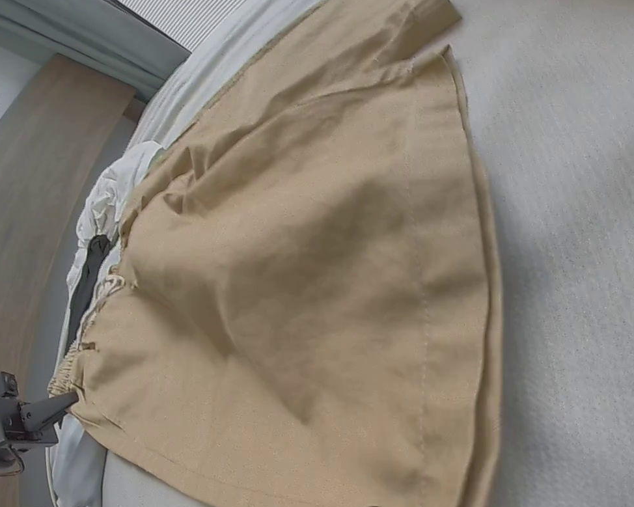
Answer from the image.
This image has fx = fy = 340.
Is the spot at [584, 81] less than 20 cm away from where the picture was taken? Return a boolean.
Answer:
true
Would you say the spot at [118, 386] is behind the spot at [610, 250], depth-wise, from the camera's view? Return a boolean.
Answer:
true
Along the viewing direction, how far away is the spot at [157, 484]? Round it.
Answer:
23 cm
